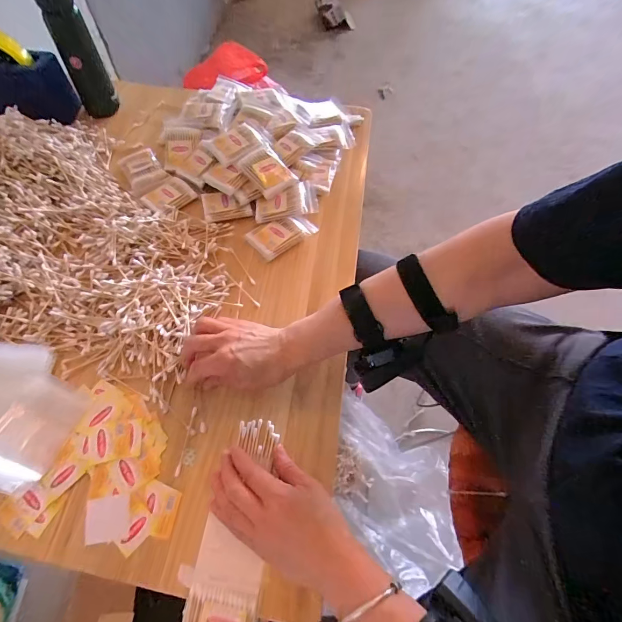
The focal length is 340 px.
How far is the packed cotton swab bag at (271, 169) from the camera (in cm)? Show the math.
Edge pixels: (251, 151), (283, 190)
Physical size ≈ 8.2 cm
Apparent size = √((283 - 251)² + (190 - 151)²) = 50 px
Depth = focal length × physical size / apparent size = 340 × 8.2 / 50 = 55.8 cm
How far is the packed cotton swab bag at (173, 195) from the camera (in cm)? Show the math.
Edge pixels: (153, 209), (187, 183)
Physical size ≈ 7.2 cm
Apparent size = √((187 - 153)² + (209 - 183)²) = 43 px
Depth = focal length × physical size / apparent size = 340 × 7.2 / 43 = 56.9 cm
